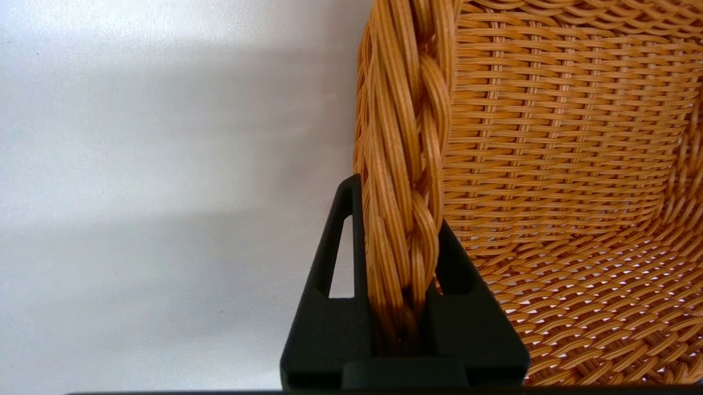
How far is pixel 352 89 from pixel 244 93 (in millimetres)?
43

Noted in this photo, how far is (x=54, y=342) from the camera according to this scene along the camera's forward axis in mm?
135

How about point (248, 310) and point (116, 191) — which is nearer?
point (116, 191)

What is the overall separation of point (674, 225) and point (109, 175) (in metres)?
0.285

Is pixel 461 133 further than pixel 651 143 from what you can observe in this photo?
No

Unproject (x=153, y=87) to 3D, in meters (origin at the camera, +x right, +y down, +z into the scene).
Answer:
(-0.069, -0.039, 0.119)

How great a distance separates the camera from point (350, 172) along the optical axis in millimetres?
160

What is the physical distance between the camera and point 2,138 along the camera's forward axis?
108 mm

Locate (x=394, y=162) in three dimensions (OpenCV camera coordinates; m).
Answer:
(0.008, -0.008, 0.076)

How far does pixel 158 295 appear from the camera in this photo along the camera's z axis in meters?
0.145

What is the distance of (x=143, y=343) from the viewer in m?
0.149

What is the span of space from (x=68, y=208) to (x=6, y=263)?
0.089 ft

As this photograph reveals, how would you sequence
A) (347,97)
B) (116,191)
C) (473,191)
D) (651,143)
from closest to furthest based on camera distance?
(116,191) < (347,97) < (473,191) < (651,143)

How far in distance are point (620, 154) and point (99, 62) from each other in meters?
0.233

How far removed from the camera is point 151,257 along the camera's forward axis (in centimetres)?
13.8

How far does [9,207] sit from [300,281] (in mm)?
108

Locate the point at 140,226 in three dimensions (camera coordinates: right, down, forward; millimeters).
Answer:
(-82, 9, 133)

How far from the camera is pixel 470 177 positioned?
6.47 inches

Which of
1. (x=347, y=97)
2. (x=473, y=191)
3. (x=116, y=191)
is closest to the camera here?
(x=116, y=191)

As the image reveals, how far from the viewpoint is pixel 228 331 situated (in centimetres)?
16.3

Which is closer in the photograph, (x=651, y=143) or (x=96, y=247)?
(x=96, y=247)

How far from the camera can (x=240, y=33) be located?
4.86 inches
